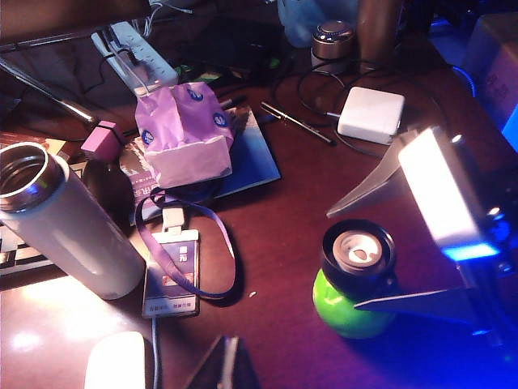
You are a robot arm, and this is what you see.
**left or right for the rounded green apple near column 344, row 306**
In this image, the rounded green apple near column 344, row 306 sits on the gripper's right.

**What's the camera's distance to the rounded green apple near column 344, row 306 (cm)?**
The rounded green apple near column 344, row 306 appears at a camera distance of 32.8 centimeters.

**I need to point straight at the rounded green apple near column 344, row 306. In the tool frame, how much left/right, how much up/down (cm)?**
To center the rounded green apple near column 344, row 306 on the tool axis, the gripper moves 7.8 centimeters to the right and 16.7 centimeters down.

